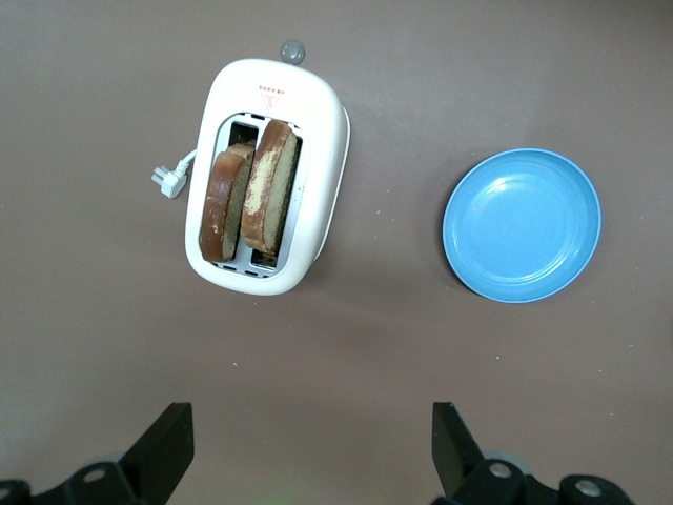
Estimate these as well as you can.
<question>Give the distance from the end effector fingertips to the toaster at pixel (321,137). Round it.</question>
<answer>Around 27cm.</answer>
